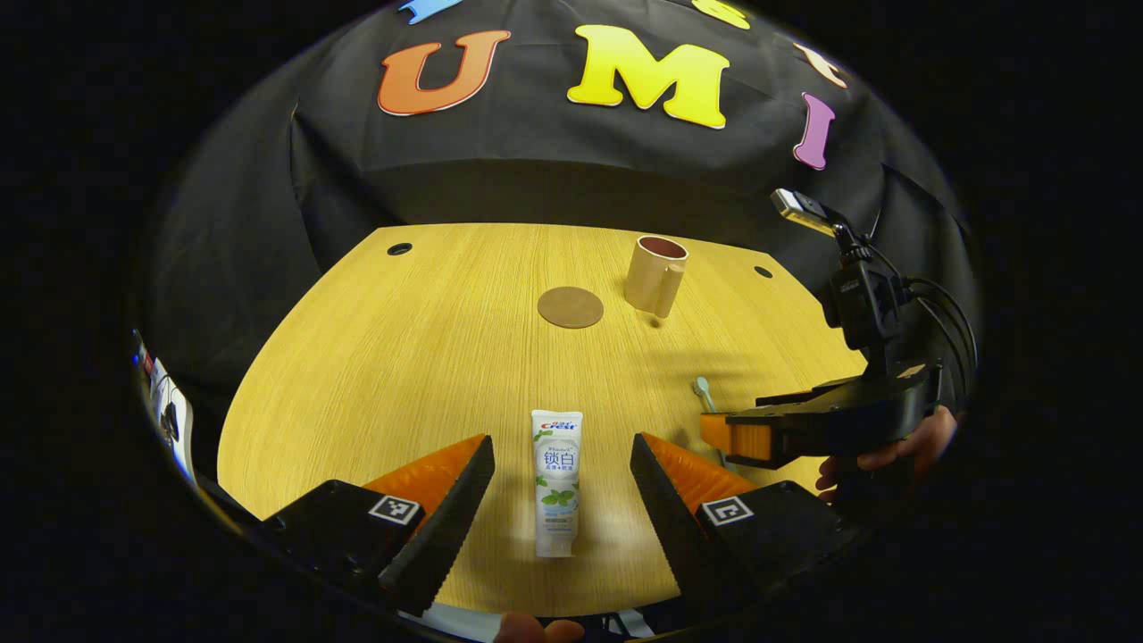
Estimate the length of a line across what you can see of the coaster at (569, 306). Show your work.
Physical size ≈ 8.4 cm
Opposite edges: (538, 307), (603, 307)
Size in the image = 603 - 538 = 65 px
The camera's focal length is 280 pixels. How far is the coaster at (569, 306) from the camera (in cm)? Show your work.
Depth = focal length * physical size / size in the image = 280 * 8.4 / 65 = 36.2 cm
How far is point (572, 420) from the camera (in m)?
0.224
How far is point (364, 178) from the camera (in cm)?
41.2
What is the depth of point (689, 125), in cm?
40.7
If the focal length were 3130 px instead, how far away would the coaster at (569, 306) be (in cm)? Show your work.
Depth = focal length * physical size / size in the image = 3130 * 8.4 / 65 = 404.5 cm
